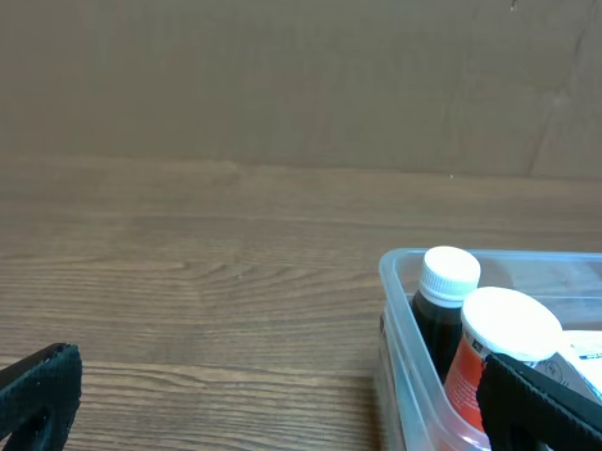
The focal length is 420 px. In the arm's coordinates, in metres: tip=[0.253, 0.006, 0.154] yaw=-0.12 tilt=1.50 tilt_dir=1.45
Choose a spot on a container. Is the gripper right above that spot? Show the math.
Container: at (399, 325)
Where the gripper would land: below the image
Gap right in the image ~ 0.066 m
Gap up in the image ~ 0.089 m
Image right, in the arm's axes = (cos(yaw), sin(yaw)) = (cos(-0.12), sin(-0.12)) = (0.993, -0.120)
Image up, in the arm's axes = (-sin(yaw), cos(yaw)) = (0.120, 0.993)
Move = gap right * image right + gap up * image up = 0.066 * (0.993, -0.120) + 0.089 * (0.120, 0.993) = (0.076, 0.080) m
Target = tip + move = (0.253, 0.006) + (0.076, 0.080) = (0.329, 0.086) m
Distance to move = sqrt(0.076**2 + 0.080**2) = 0.110 m
Lined up (within 0.02 m)? 0.110 >= 0.02, so no
